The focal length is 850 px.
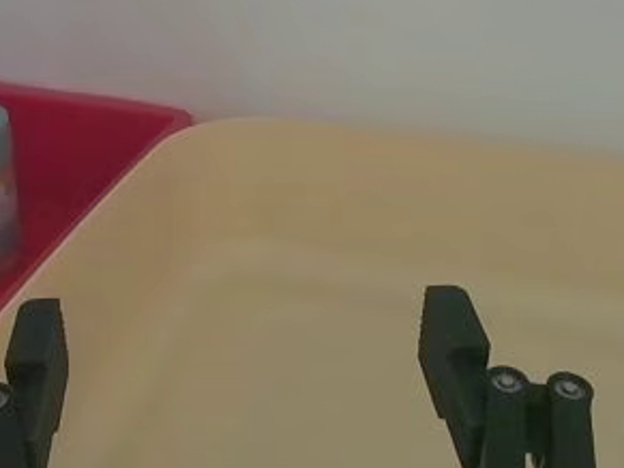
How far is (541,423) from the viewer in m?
0.154

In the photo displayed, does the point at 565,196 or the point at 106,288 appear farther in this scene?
the point at 565,196

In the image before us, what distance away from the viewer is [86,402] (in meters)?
0.338

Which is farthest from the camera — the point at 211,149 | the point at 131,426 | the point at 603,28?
the point at 211,149

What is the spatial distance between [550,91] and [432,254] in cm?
9.6

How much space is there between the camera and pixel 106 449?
13.07 inches

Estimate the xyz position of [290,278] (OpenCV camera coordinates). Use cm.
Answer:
(-1.2, 2.2, 42.9)

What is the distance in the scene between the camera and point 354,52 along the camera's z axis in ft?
1.365

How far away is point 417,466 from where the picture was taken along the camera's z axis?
1.118ft

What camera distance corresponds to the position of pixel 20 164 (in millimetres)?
465

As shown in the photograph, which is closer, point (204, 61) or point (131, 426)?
point (131, 426)

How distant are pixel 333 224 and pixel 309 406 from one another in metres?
0.105

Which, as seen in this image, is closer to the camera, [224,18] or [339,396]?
[339,396]

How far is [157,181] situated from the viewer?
0.382 m

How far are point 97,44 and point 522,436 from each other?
1.184ft

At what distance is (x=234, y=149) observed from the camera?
1.370 ft

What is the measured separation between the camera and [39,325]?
16.1cm

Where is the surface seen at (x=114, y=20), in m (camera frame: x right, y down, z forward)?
(-0.106, -0.115, 0.437)

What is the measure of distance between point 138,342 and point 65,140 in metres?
0.140

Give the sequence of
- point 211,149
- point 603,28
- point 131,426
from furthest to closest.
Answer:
point 211,149
point 603,28
point 131,426

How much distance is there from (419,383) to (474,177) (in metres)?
0.101

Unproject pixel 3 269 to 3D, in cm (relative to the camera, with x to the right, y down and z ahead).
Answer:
(-15.4, 1.8, 40.9)

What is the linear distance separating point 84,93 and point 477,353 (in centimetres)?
35.1
